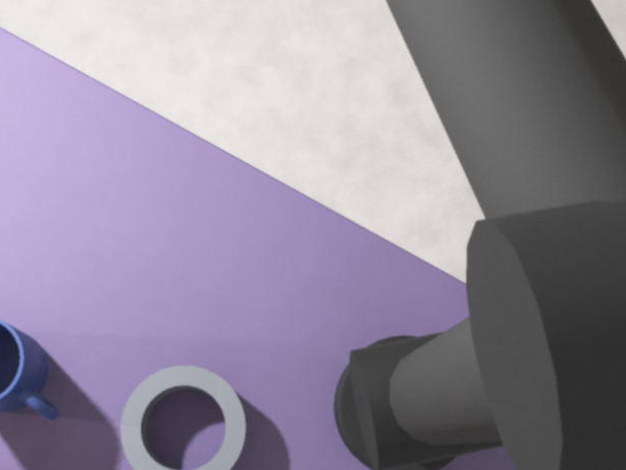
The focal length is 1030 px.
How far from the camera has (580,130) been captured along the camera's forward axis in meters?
0.370

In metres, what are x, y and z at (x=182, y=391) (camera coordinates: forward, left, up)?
(0.978, 0.123, -0.148)

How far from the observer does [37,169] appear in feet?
3.334

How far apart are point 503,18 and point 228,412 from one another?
0.602 m

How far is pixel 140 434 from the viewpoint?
921mm

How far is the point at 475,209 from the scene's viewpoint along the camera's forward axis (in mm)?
1803

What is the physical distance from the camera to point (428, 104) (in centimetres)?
183.9

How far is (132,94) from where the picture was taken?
1811 mm

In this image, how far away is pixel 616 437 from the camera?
32.6 cm

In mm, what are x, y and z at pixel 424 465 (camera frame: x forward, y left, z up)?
(942, -102, -210)

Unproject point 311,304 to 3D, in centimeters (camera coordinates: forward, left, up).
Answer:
(100.3, 0.1, -6.7)

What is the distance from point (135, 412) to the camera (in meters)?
0.925

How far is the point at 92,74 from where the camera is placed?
5.956ft
